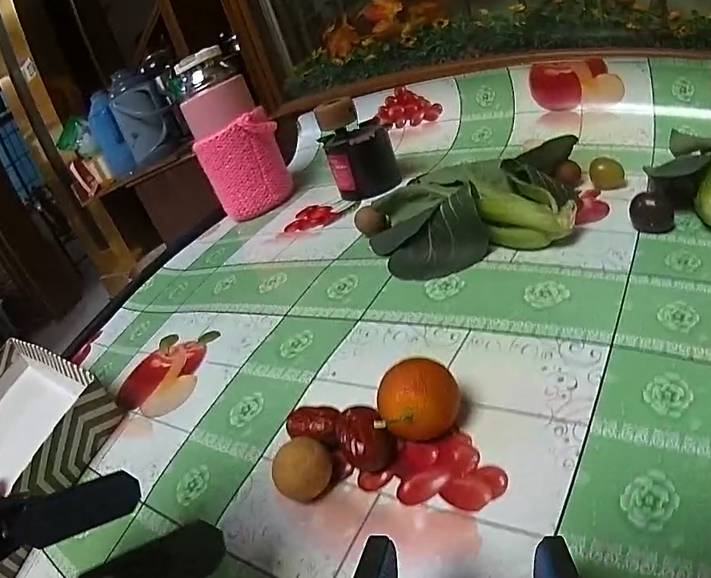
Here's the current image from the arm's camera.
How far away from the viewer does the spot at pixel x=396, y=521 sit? 0.162 metres.
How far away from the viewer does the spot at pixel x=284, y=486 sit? 0.180 metres.
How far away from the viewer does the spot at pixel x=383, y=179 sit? 0.437 metres.
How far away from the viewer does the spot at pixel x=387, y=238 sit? 0.331 metres.
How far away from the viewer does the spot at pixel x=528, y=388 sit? 0.191 metres.
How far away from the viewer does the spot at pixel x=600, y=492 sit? 0.141 metres.
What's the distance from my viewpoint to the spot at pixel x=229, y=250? 0.467 metres.
